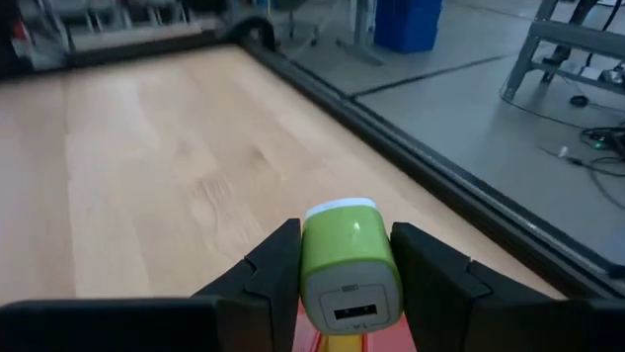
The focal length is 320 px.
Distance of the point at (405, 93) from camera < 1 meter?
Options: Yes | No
No
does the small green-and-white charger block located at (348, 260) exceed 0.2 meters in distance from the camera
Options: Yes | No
No
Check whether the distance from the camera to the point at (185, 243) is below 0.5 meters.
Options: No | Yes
Yes
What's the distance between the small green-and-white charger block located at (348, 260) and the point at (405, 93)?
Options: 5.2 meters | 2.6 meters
2.6 meters
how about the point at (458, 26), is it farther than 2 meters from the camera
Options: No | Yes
Yes
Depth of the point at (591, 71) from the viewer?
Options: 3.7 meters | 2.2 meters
2.2 meters
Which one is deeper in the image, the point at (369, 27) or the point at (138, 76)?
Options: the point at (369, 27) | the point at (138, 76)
the point at (369, 27)
